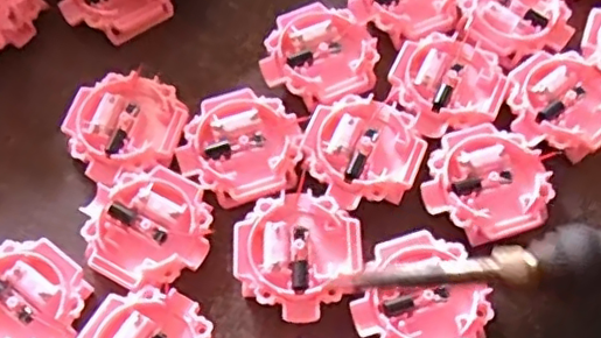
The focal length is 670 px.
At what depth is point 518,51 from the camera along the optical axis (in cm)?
32.9

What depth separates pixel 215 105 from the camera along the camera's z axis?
0.31 m

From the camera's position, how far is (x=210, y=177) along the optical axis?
0.956 feet

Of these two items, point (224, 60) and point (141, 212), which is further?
point (224, 60)

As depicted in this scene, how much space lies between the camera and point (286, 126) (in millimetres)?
304

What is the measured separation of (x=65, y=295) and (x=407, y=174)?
15.2 centimetres

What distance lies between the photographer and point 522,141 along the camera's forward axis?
29.9cm

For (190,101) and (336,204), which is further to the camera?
(190,101)

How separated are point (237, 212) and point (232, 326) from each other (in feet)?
0.17

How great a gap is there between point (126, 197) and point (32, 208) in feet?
0.16

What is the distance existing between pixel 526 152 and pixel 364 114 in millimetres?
74

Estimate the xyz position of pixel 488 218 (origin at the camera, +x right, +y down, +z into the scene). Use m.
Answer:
(0.079, 0.021, 0.281)

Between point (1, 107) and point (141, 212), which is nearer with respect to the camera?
point (141, 212)

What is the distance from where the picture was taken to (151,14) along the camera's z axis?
13.39 inches

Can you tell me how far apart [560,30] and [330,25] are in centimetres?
11.2

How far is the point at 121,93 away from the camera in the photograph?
312 mm

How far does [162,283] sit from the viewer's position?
0.27 m

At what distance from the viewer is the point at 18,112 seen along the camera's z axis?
0.33 m

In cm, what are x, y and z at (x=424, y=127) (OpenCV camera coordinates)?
(5.7, -1.9, 31.0)

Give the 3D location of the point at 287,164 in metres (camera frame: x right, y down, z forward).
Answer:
(-0.006, -0.002, 0.296)

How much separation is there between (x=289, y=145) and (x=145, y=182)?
65 mm
